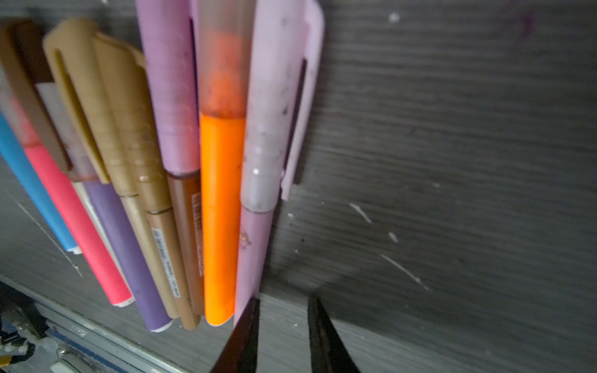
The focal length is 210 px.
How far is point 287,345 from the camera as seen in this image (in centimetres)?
11.5

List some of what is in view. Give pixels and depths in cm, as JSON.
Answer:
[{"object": "light pink pen", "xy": [255, 246], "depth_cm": 7.7}]

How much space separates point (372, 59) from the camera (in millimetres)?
54

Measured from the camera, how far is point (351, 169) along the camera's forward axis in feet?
0.22

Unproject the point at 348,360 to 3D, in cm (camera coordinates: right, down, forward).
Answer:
(1.8, 4.8, 6.2)

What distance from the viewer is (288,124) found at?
0.194ft

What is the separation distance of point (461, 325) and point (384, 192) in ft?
0.19

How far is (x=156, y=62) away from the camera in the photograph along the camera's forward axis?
0.06 metres

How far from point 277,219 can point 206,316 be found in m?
0.06

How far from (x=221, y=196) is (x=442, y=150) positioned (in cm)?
6.7

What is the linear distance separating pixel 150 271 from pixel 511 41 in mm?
155

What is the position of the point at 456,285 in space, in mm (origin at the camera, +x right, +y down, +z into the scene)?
(58, 31, 71)

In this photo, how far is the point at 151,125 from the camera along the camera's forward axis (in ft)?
0.25

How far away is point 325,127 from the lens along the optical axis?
0.210 ft

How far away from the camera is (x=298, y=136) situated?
6.6 centimetres

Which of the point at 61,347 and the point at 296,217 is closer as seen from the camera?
the point at 296,217

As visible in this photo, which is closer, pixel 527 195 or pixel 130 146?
pixel 527 195

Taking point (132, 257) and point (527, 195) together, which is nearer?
point (527, 195)
